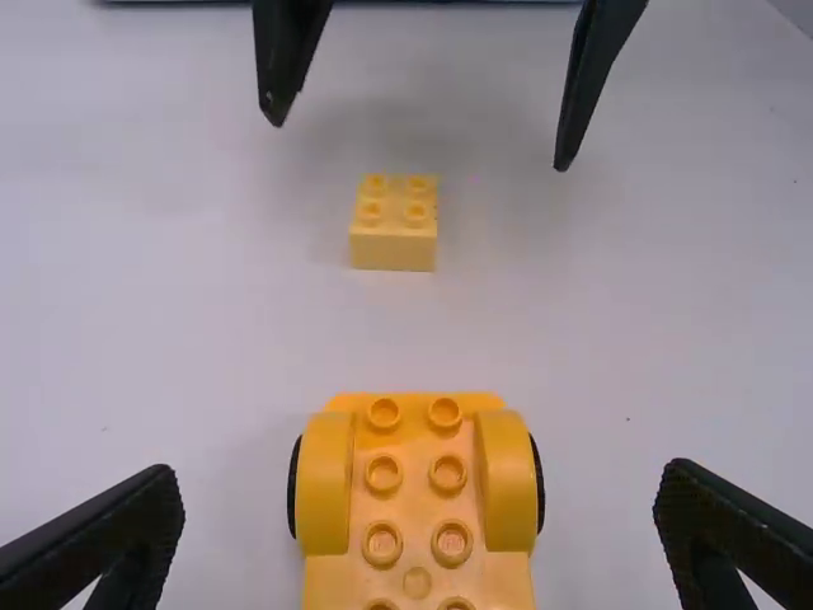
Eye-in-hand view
Per the wrist feed, pointing the jaws at the yellow wheeled chassis @ x=419, y=547 needs a move down.
In the pointing direction, the distance still to close between the jaws and the yellow wheeled chassis @ x=419, y=547 is 0.3 inches.
